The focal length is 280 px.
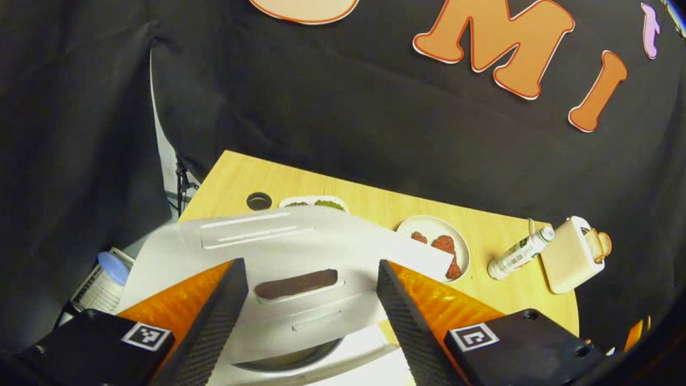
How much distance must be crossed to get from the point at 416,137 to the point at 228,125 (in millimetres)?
536

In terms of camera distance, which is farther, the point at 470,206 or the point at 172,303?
the point at 470,206

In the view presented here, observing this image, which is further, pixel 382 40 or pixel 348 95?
pixel 348 95

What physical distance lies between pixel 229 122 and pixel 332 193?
15.15 inches

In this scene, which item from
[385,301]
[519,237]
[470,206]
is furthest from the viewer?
[470,206]

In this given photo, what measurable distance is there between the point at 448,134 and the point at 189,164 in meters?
0.875

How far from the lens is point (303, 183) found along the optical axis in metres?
0.673

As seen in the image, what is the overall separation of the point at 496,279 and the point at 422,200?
1.065 feet

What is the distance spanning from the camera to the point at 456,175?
2.450 ft

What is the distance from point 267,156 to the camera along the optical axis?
2.638 ft

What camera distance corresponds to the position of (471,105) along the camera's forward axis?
0.563m

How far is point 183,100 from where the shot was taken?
25.79 inches

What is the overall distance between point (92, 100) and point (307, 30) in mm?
546

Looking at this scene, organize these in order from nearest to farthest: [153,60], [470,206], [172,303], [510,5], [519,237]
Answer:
[172,303] → [510,5] → [153,60] → [519,237] → [470,206]

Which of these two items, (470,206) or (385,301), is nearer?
(385,301)

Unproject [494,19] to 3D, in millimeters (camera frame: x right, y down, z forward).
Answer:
(331, -382, 382)

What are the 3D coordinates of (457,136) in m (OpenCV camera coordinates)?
(0.298, -0.154, 0.640)

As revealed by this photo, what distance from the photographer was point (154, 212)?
952mm

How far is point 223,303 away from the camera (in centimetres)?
11.0

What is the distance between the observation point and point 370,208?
66.7 cm

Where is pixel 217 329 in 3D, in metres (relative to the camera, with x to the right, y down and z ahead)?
(-0.052, 0.072, 0.097)

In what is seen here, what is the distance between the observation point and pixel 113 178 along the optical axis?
60.2 centimetres

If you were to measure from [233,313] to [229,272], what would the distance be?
2.6 centimetres
